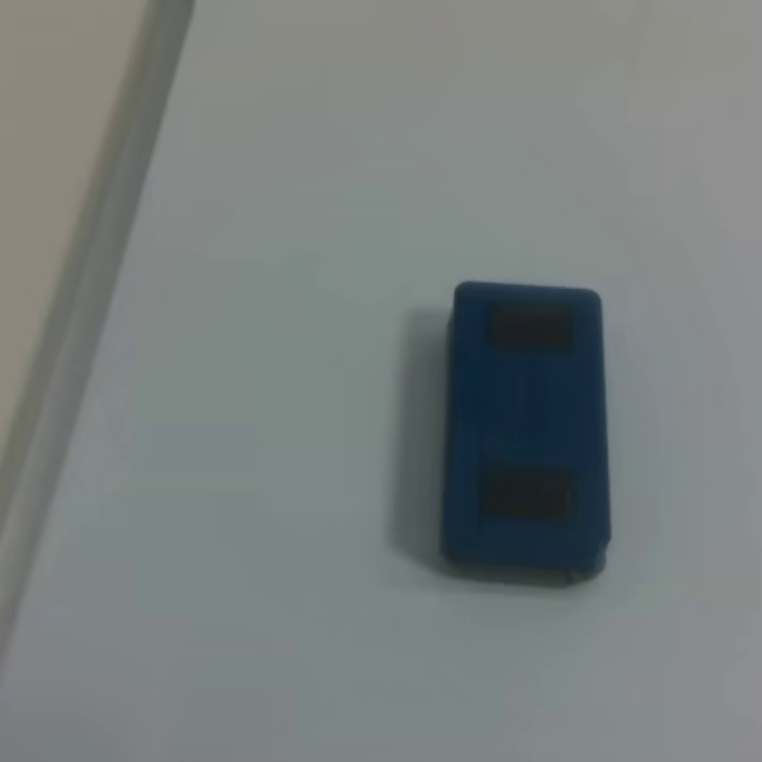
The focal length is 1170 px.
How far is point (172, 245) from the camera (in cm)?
45.5
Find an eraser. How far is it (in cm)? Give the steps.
Position in the image: (526, 433)
Edges: (523, 578), (534, 286)
Size in pixels = sqrt((534 - 523)**2 + (578 - 286)**2) = 292 px
Physical size ~ 10.4 cm
Depth = focal length * physical size / size in pixels = 1170 * 10.4 / 292 = 41.7 cm
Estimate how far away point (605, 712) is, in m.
0.367
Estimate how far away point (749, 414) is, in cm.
41.8
